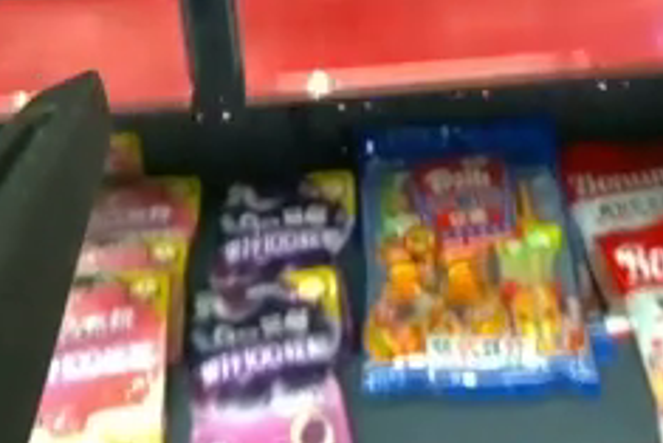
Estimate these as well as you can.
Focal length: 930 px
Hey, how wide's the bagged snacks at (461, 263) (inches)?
6.0 inches
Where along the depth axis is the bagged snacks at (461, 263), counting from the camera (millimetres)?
678 millimetres
